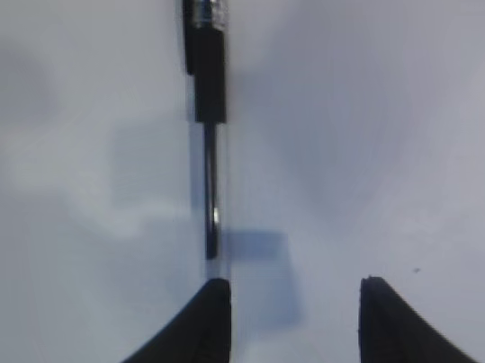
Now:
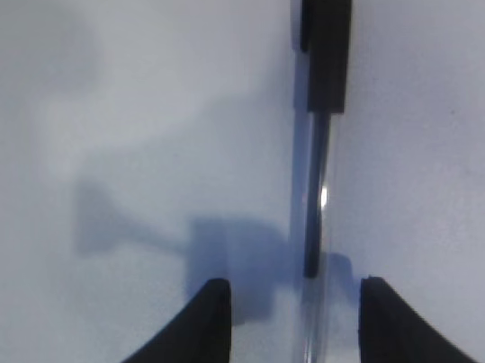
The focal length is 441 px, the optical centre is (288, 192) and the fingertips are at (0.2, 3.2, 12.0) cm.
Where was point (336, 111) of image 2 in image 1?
[220, 122]
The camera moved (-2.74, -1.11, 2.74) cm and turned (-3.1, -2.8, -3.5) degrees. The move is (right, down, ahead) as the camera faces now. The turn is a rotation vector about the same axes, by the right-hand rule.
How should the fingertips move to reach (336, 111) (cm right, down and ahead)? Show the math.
In image 1: (220, 122)
Lens distortion: small
Corrected for the turn = (220, 122) rotated by (3.1, 2.8, 3.5) degrees = (246, 94)
Parallax in x = 246 - 336 = -90 px
Pixels from centre = 246 - 288 = -42 px
Depth = (focal length * move right - pixels from centre * move ahead) / parallax = (441 * (-2.74) - (-42) * 2.74) / (-90) = (-1208.34 - (-115.08)) / (-90) = -1093.26 / (-90) = 12.1 cm
Right of the camera = (x - centre x) * depth / focal length = (336 - 288) * 12.1 / 441 = 1.3 cm
Down from the camera = (y - centre y) * depth / focal length = (111 - 192) * 12.1 / 441 = -2.2 cm
Offset = (right, down, depth) - fingertips = (1.3, -2.2, 12.1) - (0.2, 3.2, 12.0) = (1.1, -5.4, 0.1) cm
Between the fingers? no
